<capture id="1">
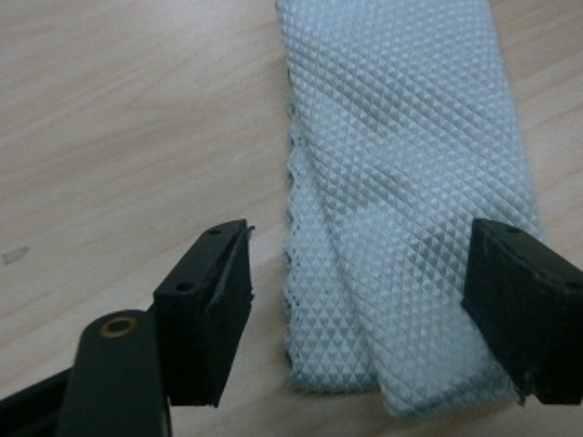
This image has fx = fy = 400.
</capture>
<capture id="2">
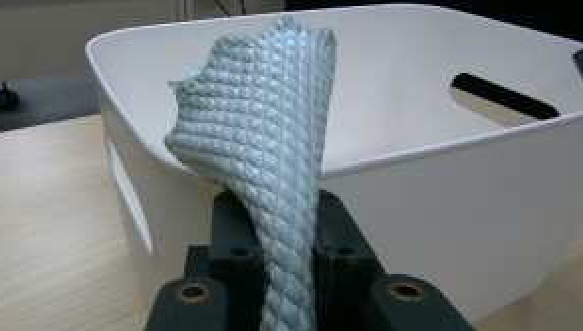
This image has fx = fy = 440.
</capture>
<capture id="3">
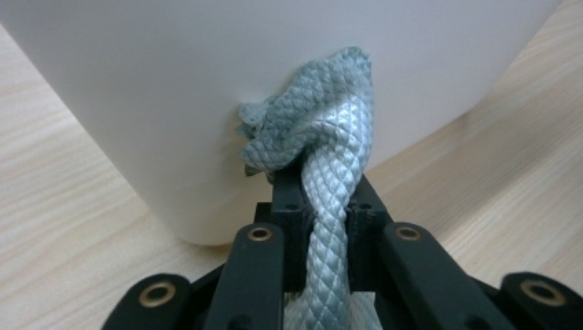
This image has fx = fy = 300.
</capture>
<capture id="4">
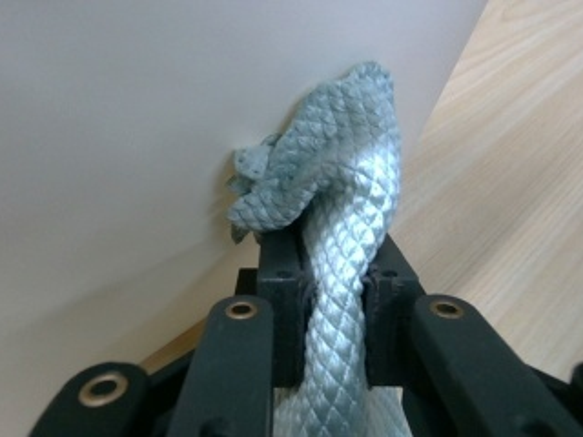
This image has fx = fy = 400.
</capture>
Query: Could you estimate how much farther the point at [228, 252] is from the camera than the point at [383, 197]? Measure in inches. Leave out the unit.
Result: 1.1
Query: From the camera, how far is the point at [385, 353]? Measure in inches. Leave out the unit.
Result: 3.1
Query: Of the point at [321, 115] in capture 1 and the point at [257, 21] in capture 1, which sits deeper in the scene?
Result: point at [257, 21] in capture 1
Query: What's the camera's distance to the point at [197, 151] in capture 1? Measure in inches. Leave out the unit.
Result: 5.7
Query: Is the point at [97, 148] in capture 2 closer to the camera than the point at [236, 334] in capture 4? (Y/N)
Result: N
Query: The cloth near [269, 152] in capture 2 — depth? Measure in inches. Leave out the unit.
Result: 3.6
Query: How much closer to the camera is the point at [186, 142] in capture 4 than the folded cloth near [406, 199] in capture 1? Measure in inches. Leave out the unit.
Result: 1.0
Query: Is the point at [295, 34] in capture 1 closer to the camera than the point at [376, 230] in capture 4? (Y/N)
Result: N
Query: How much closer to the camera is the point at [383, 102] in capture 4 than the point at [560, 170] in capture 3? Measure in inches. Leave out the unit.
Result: 4.6
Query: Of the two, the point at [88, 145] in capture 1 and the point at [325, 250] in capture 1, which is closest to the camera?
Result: point at [325, 250] in capture 1
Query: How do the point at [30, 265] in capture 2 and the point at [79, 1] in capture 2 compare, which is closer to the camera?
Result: point at [30, 265] in capture 2
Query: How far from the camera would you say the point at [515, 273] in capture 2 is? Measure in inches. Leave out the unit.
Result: 10.4
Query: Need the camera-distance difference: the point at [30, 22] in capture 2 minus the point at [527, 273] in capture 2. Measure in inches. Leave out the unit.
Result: 41.6
